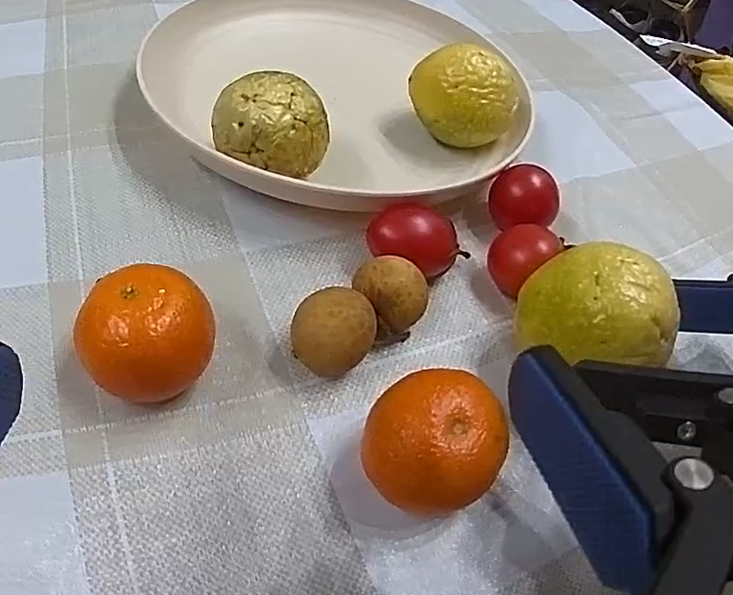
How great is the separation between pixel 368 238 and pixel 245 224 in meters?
0.06

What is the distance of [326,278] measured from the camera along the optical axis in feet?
0.84

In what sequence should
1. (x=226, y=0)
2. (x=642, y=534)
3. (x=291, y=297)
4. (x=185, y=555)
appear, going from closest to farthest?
(x=642, y=534)
(x=185, y=555)
(x=291, y=297)
(x=226, y=0)

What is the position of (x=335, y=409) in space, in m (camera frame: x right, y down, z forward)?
(-0.011, 0.042, 0.218)

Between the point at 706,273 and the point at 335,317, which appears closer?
the point at 335,317

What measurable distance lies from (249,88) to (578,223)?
0.628 feet

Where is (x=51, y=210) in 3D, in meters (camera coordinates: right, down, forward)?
(-0.148, -0.037, 0.247)

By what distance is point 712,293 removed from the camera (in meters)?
0.22

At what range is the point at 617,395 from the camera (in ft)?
0.58

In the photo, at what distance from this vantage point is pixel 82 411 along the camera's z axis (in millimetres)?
193

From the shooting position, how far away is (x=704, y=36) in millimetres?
1397

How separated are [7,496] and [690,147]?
0.47 meters

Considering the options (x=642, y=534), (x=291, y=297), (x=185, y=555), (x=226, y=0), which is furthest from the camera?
(x=226, y=0)

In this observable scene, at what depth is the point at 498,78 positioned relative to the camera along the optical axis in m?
0.30

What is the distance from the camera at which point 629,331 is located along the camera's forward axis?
0.20 meters

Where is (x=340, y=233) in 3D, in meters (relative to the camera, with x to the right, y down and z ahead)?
(-0.012, -0.030, 0.274)

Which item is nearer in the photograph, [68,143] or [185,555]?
[185,555]

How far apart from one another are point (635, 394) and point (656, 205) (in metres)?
0.21

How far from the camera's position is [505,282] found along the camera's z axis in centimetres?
25.9

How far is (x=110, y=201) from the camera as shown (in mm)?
258

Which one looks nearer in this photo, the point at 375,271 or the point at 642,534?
the point at 642,534

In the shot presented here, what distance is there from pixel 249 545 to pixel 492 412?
89mm

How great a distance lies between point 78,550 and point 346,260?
0.543 ft
